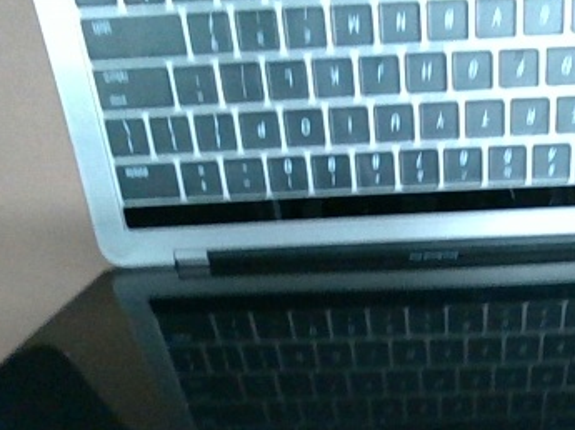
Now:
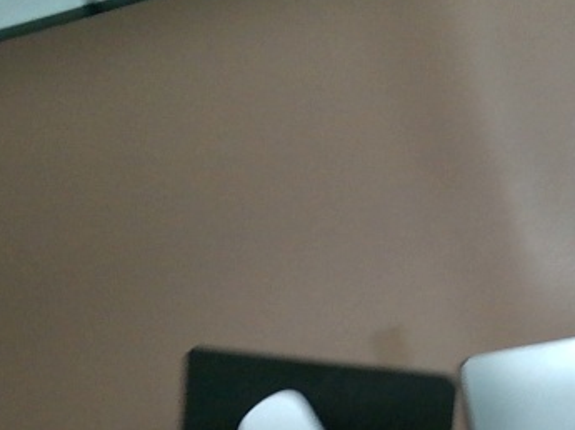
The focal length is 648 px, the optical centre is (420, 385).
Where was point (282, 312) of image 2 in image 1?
out of view
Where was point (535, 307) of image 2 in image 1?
out of view
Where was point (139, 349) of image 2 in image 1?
out of view
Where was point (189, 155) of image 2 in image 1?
out of view
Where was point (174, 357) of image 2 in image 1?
out of view
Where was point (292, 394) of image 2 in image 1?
out of view
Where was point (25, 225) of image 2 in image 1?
out of view
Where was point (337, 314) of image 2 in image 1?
out of view
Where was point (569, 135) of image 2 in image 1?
out of view
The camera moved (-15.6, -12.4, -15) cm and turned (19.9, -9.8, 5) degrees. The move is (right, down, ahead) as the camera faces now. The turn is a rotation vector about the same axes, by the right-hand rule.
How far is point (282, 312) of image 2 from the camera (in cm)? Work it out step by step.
Match in image 1: out of view, so can't triangulate
Depth ≈ 47.3 cm
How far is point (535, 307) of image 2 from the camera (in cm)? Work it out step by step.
Match in image 1: out of view, so can't triangulate
Depth ≈ 44.6 cm
